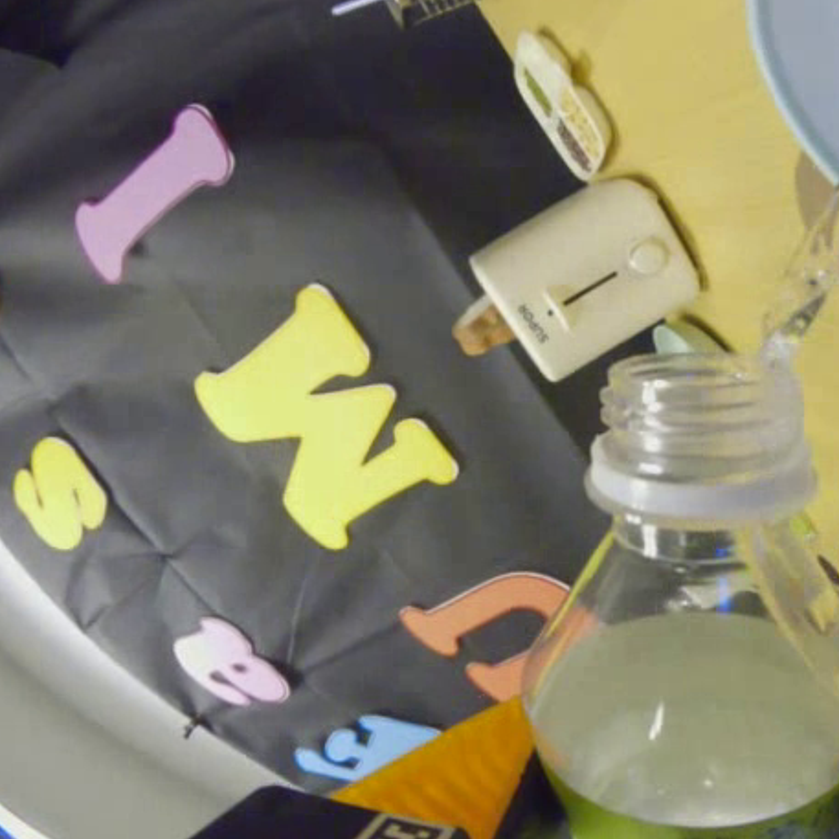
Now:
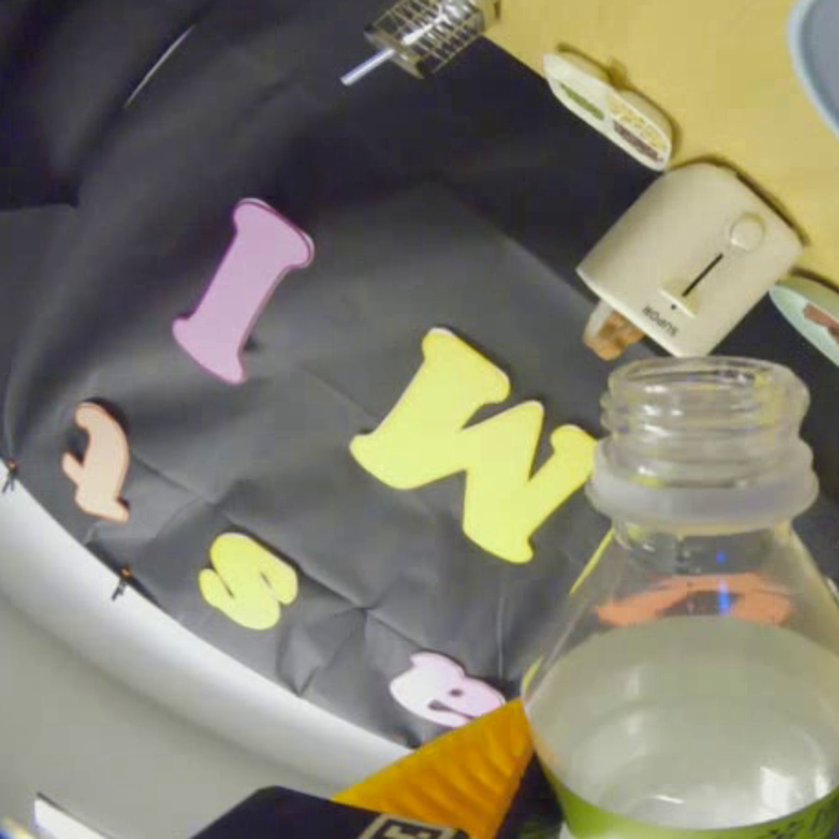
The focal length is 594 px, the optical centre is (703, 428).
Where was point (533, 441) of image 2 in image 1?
[376, 426]
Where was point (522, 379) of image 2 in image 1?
[382, 358]
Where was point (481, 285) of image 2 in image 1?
[375, 252]
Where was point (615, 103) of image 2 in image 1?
[568, 99]
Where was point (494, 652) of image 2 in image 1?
[287, 635]
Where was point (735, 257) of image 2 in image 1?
[629, 279]
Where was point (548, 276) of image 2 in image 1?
[440, 258]
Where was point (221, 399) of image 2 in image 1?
[92, 295]
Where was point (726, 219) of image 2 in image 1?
[632, 238]
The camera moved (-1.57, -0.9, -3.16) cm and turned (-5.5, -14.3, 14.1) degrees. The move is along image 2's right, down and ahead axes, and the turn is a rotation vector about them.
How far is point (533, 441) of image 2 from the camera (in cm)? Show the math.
Same point in image 1: (376, 426)
Lens distortion: too large to triangulate
Depth ≈ 87.2 cm
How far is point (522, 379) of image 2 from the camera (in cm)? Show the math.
Same point in image 1: (382, 358)
Lens distortion: too large to triangulate
Depth ≈ 82.6 cm
